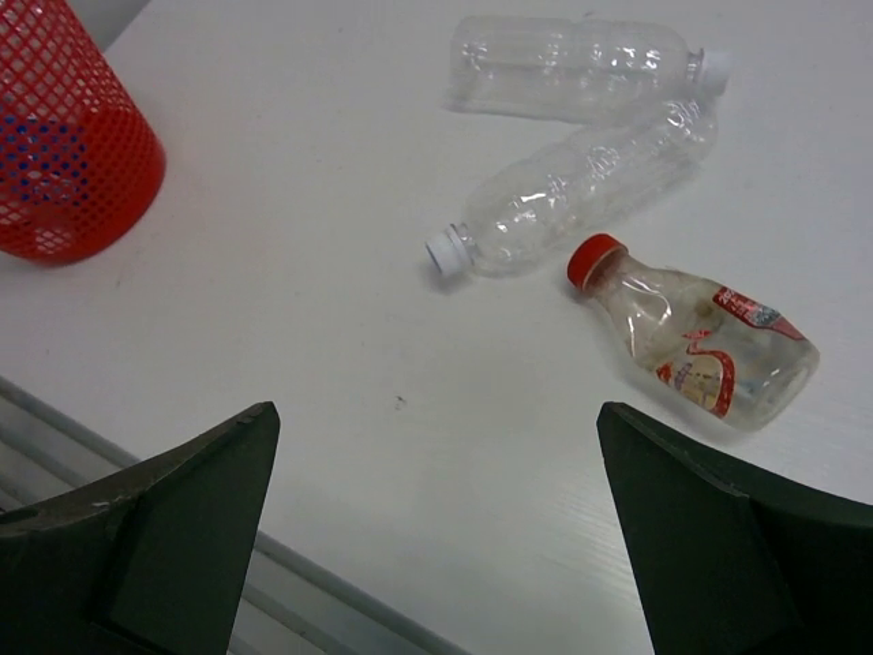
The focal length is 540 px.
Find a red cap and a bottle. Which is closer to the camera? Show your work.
Red cap: pixel (592, 253), depth ≈ 34.4 cm
Bottle: pixel (723, 348), depth ≈ 29.2 cm
Compare the depths: 29.2 < 34.4
Closer to the camera: bottle
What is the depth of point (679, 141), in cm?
39.6
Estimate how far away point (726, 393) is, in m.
0.279
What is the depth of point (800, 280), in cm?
34.3
